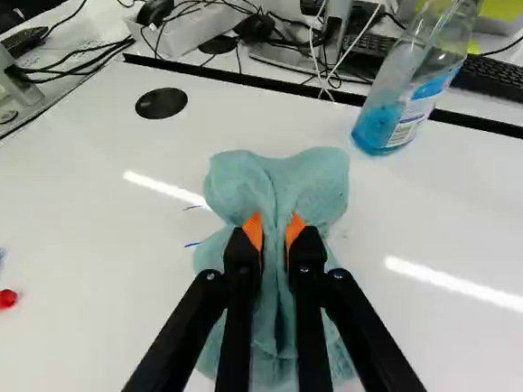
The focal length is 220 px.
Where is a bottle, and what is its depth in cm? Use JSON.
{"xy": [427, 57], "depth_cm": 21.4}
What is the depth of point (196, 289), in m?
0.115
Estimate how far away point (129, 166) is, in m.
0.306
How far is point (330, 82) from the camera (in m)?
0.407
